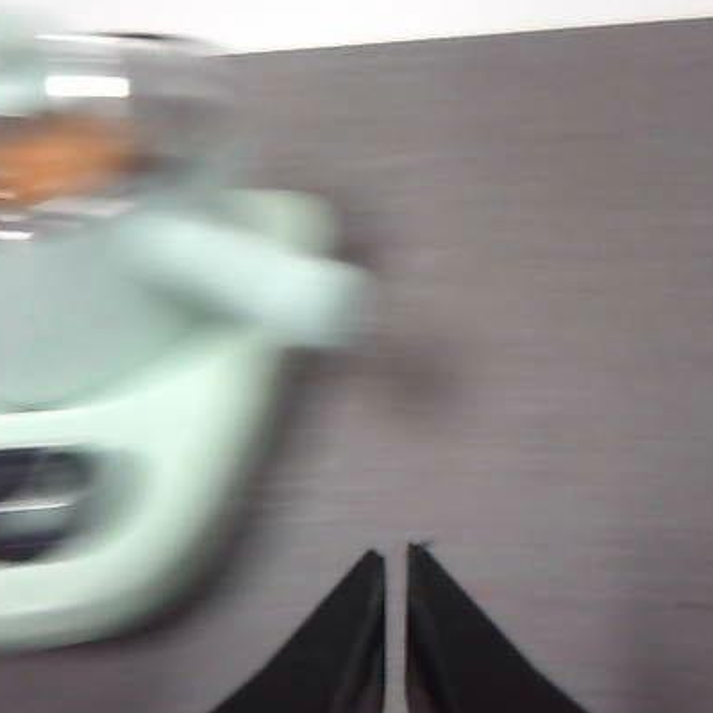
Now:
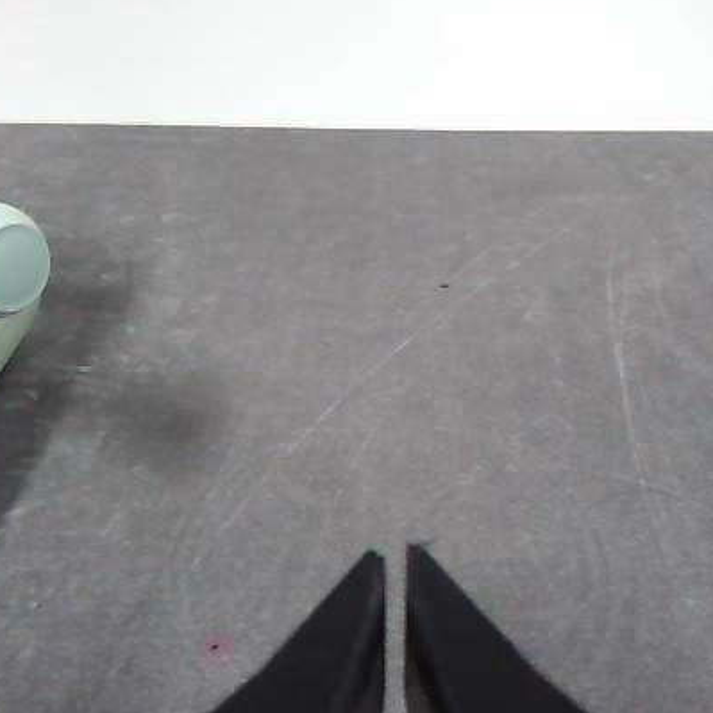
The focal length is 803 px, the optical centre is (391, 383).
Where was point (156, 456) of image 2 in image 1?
[429, 418]
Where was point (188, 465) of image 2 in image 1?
[456, 427]
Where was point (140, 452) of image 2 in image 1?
[415, 414]
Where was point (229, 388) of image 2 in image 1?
[486, 349]
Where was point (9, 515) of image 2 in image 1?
[320, 469]
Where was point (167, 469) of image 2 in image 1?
[439, 430]
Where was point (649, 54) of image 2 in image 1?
out of view
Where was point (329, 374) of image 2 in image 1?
[577, 334]
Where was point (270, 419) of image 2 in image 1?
[524, 382]
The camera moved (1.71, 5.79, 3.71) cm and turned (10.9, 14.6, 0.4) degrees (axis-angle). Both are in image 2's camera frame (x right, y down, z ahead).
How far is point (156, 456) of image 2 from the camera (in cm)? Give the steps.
Same point in image 1: (429, 418)
Lens distortion: small
Corrected for the turn = (429, 418) rotated by (-10.9, -14.6, -0.4) degrees = (220, 578)
Shift in y = 578 - 456 = 122 px
Pixels from centre = 578 - 383 = 195 px
Depth = (focal length * move down - pixels from centre * move ahead) / shift = (803 * 5.79 - 195 * 3.71) / 122 = (4649.37 - 723.45) / 122 = 3925.92 / 122 = 32.2 cm
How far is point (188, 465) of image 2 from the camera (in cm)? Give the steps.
Same point in image 1: (456, 427)
Lens distortion: small
Corrected for the turn = (456, 427) rotated by (-10.9, -14.6, -0.4) degrees = (249, 586)
Shift in y = 586 - 465 = 121 px
Pixels from centre = 586 - 383 = 203 px
Depth = (focal length * move down - pixels from centre * move ahead) / shift = (803 * 5.79 - 203 * 3.71) / 121 = (4649.37 - 753.13) / 121 = 3896.24 / 121 = 32.2 cm
